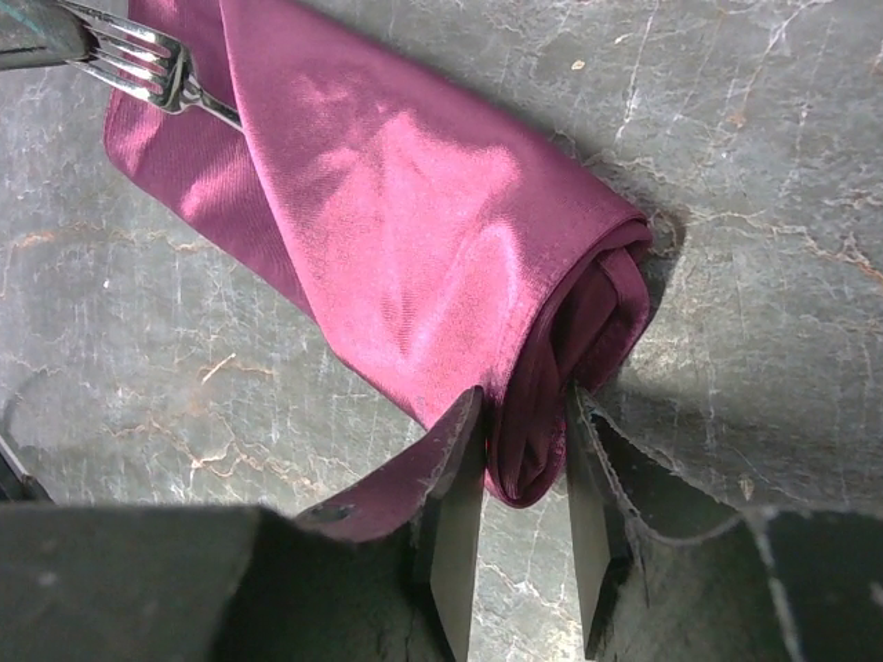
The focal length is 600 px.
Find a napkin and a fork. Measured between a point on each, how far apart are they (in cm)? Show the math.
Napkin: pixel (450, 247), depth ≈ 15.2 cm
Fork: pixel (153, 76), depth ≈ 22.3 cm
Gap across the image ≈ 14.3 cm
Depth gap = 22.3 − 15.2 = 7.1 cm
Total distance = √(gap across the image² + depth gap²) = √(14.3² + 7.1²) = 16.0 cm
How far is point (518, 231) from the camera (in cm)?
13.5
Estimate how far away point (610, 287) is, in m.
0.136
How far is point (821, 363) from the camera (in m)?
0.121
